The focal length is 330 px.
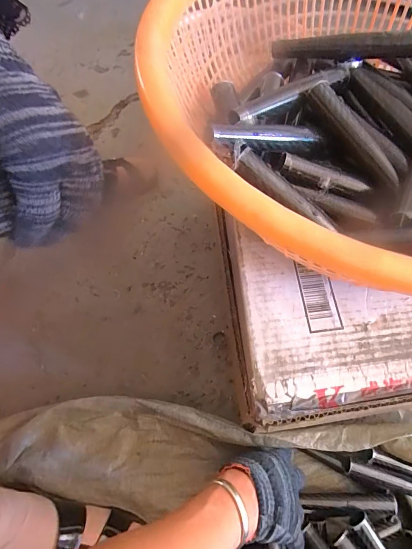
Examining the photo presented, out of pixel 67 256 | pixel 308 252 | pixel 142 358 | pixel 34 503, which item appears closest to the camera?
pixel 308 252

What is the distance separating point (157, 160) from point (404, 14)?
0.541m

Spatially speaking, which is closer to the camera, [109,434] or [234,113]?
[234,113]

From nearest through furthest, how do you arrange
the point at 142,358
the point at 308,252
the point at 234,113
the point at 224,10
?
1. the point at 308,252
2. the point at 234,113
3. the point at 224,10
4. the point at 142,358

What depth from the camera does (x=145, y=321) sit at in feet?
1.955

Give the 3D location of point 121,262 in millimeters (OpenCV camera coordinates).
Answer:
(-150, -23, 657)

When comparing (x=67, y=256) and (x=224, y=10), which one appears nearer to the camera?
(x=224, y=10)

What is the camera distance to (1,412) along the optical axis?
545 millimetres

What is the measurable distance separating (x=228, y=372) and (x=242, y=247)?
30.0cm

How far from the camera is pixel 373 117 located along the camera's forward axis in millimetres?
299

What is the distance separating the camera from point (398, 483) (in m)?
0.407

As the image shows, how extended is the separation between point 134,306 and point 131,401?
0.172m

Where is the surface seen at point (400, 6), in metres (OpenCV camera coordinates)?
(0.226, -0.308, 0.337)

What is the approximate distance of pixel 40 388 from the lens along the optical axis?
22.11 inches

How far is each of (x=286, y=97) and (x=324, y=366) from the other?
0.236 m

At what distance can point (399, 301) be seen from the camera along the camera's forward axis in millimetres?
263

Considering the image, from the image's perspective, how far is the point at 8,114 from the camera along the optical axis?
0.202 metres

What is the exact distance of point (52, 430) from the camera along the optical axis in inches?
20.48

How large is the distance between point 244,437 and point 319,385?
0.793ft

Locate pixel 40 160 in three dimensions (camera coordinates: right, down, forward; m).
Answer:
(-0.094, -0.068, 0.211)

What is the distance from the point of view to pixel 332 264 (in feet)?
0.494

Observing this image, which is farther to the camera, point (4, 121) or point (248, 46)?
point (248, 46)

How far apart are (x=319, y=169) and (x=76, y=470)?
0.510 meters
